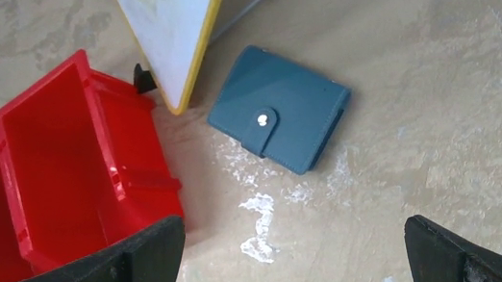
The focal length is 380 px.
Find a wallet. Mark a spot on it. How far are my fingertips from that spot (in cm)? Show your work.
Where the fingertips would meet: at (293, 224), depth ≈ 15.0 cm
Wallet: at (278, 107), depth ≈ 30.8 cm
Ahead = object depth − fingertip depth = 30.8 − 15.0 = 15.8 cm
Right of the fingertips ≈ -1.4 cm
Down from the fingertips ≈ -7.8 cm
Straight-line distance = √(ahead² + right² + down²) = √(15.8² + (-1.4)² + (-7.8)²) = 17.7 cm
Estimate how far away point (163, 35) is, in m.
0.312
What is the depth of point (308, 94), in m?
0.300
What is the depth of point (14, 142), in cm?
35.0
